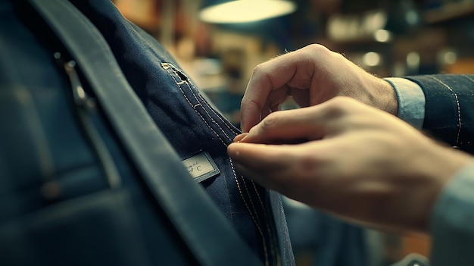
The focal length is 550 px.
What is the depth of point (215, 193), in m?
0.471
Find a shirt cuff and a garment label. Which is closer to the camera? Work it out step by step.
Shirt cuff: pixel (409, 101), depth ≈ 62.0 cm
Garment label: pixel (201, 166), depth ≈ 47.6 cm
Comparison: 47.6 < 62.0
Closer to the camera: garment label
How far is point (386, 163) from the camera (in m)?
0.367
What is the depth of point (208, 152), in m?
0.487
